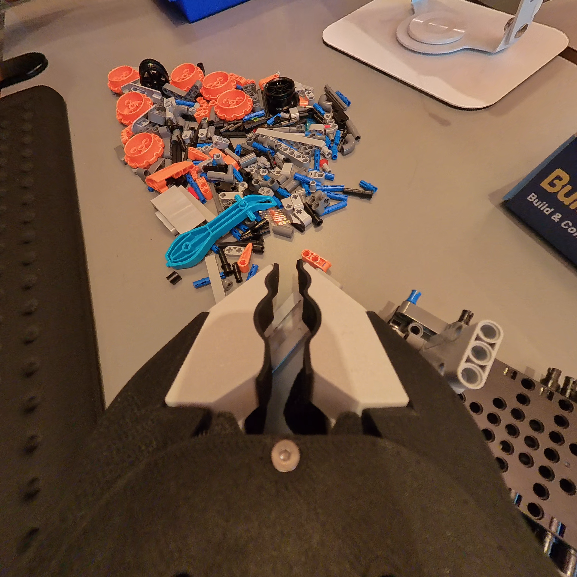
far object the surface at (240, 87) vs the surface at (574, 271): the surface at (240, 87)
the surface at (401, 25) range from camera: 28 cm
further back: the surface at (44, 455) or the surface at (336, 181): the surface at (336, 181)
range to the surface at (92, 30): 37 cm
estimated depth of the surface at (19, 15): 41 cm
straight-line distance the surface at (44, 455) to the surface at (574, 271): 34 cm
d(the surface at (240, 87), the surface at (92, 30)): 31 cm
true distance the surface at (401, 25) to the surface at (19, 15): 63 cm
